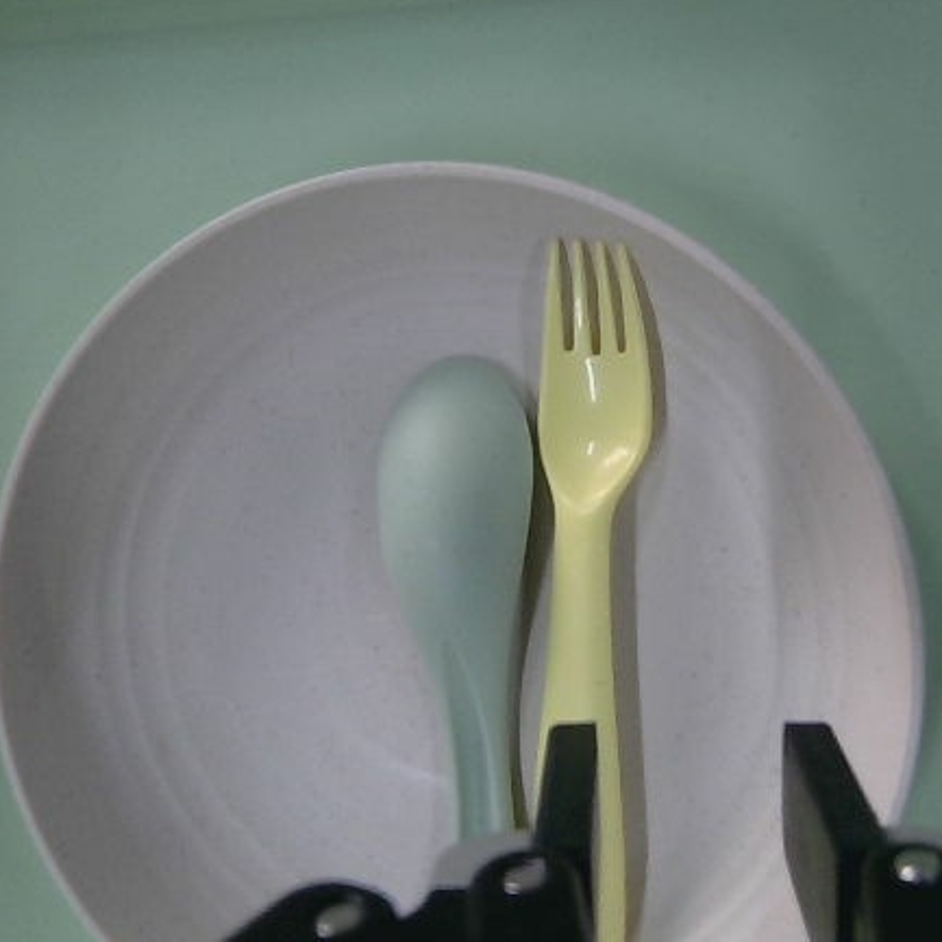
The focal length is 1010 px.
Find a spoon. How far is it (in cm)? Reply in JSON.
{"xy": [457, 442], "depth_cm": 21.4}
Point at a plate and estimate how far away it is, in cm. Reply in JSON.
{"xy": [220, 723], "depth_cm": 23.9}
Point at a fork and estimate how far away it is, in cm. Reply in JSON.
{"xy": [597, 386], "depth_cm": 21.5}
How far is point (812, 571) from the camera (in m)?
0.210
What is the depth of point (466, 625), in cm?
21.6
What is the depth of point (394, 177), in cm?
20.2
